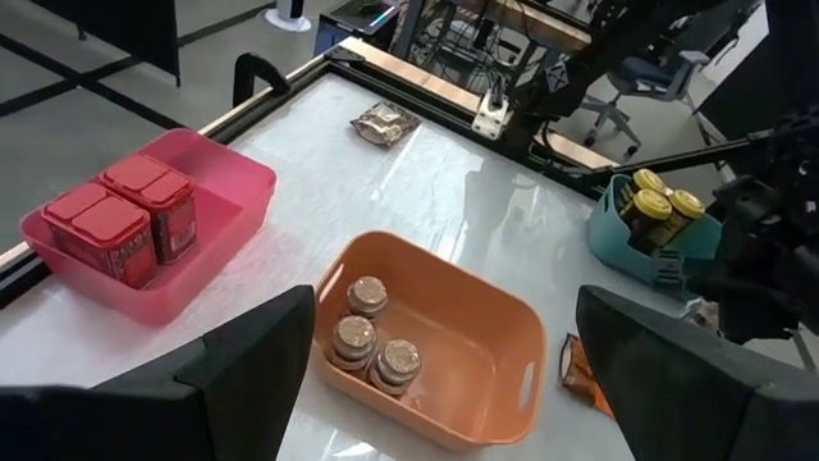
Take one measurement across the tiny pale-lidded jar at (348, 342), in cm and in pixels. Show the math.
Actual span ≈ 3.4 cm
Edge pixels: (333, 340), (373, 346)
Span in pixels = √((373 - 333)² + (346 - 340)²) = 40 px
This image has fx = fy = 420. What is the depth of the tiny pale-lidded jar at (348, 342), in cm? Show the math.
Distance from the camera = focal length × actual span / span in pixels = 420 × 3.4 / 40 = 35.7 cm
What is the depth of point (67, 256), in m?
0.308
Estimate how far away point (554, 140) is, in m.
0.824
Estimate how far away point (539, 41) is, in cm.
147.5
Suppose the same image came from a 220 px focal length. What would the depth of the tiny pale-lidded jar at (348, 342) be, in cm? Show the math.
Distance from the camera = focal length × actual span / span in pixels = 220 × 3.4 / 40 = 18.7 cm
